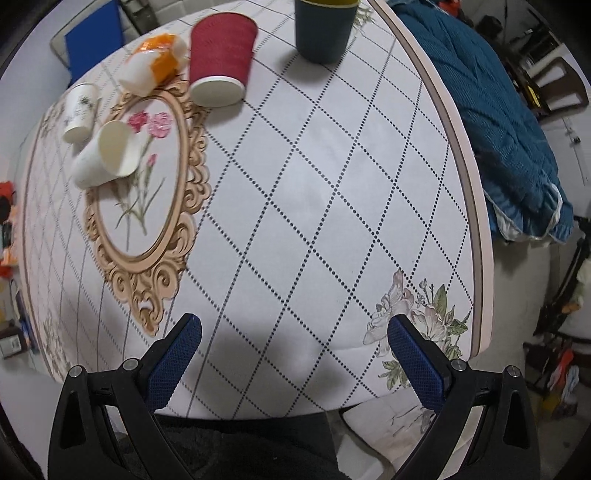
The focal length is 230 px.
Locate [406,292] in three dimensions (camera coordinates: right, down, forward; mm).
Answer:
(121, 45, 220)

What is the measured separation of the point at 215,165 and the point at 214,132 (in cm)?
4.2

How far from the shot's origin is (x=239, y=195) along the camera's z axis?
0.718 feet

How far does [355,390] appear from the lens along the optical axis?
21.9cm

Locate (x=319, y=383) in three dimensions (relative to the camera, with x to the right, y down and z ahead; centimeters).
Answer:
(2.9, 14.6, 22.0)

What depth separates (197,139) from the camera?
0.218 meters

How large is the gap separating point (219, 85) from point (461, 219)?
30.6 cm

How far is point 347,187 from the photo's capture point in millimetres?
219

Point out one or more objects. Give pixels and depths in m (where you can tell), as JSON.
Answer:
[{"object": "white printed cup", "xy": [79, 113]}, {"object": "red ribbed cup", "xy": [221, 59]}, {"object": "table", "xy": [476, 221], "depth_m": 0.219}, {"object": "blue blanket", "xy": [491, 122]}]

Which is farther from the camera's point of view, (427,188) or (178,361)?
(427,188)

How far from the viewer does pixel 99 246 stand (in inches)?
8.64

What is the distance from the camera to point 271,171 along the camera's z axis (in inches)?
8.60

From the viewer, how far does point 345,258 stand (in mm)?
219

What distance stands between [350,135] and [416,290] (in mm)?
183

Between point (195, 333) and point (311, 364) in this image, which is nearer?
point (195, 333)

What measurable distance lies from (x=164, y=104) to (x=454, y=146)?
0.381 metres

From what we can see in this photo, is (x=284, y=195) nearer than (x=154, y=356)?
No

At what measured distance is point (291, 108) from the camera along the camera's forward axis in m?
0.217
